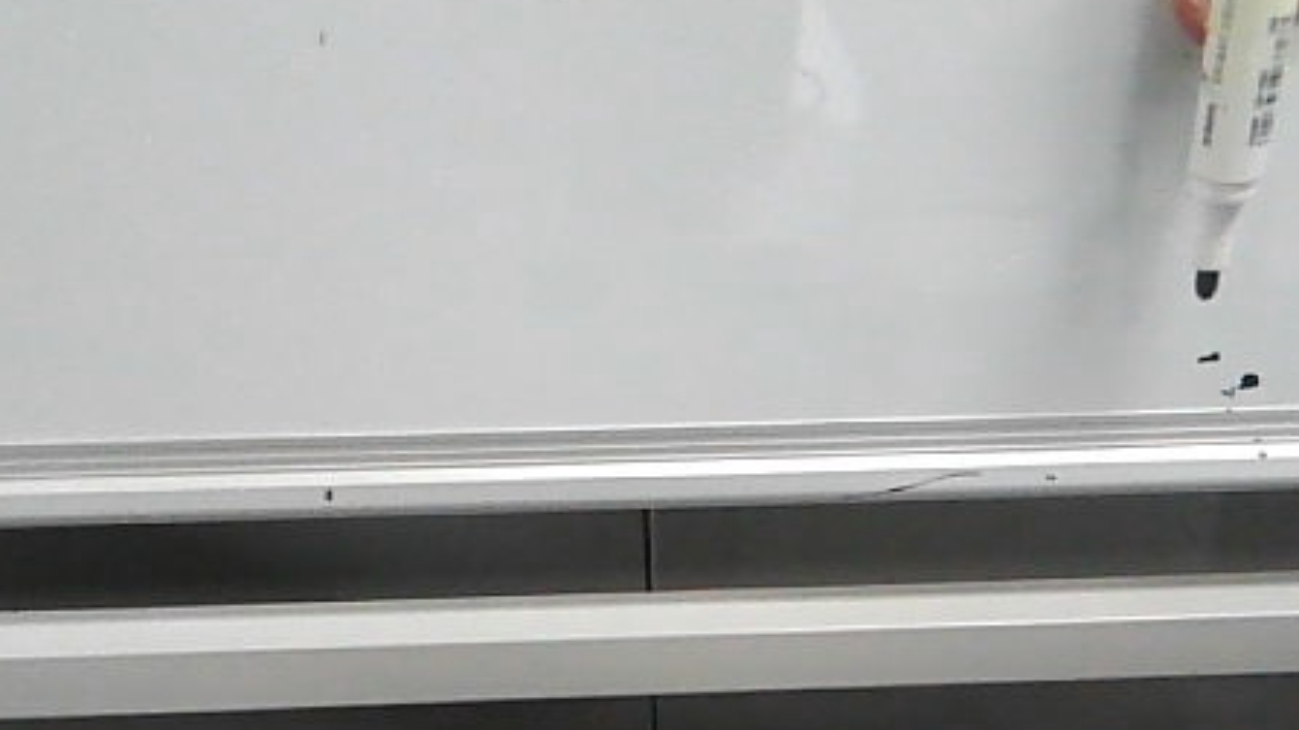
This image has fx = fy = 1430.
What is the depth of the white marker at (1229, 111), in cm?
25.7
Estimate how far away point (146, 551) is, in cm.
33.5
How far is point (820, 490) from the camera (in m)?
0.333
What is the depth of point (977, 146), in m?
0.296
